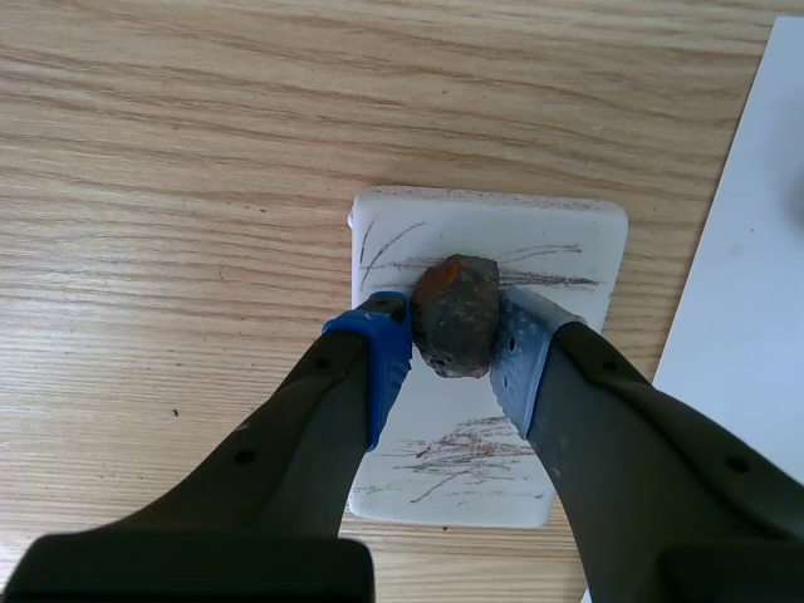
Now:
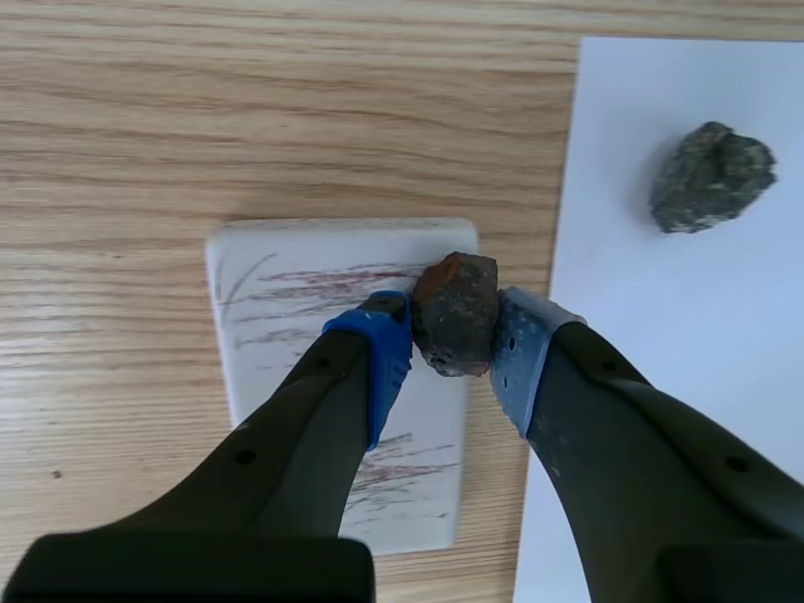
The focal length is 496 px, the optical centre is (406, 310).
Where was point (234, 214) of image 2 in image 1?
[380, 178]
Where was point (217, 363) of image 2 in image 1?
hidden
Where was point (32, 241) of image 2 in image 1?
[185, 189]
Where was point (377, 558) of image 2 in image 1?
[457, 529]
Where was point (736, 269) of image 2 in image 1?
out of view
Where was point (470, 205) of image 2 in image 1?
[619, 189]
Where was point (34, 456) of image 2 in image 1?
[157, 393]
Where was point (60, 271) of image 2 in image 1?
[206, 220]
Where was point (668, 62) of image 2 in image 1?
out of view
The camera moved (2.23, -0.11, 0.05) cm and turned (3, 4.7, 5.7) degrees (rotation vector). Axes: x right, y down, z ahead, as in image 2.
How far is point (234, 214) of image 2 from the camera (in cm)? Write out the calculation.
In image 1: (380, 178)
Lens distortion: small
Corrected for the turn = (380, 178) rotated by (-3, -4.7, -5.7) degrees = (328, 210)
Parallax in x = 328 − 234 = 94 px
Pixels from centre = 328 − 406 = -78 px
Depth = (focal length × move right − pixels from centre × move ahead) ÷ parallax = (496 × 2.23 − (-78) × 0.05) ÷ 94 = (1106.08 − (-3.9)) ÷ 94 = 1109.98 ÷ 94 = 11.8 cm
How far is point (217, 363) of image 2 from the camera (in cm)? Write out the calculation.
In image 1: hidden, so can't triangulate
Depth ≈ 13.3 cm
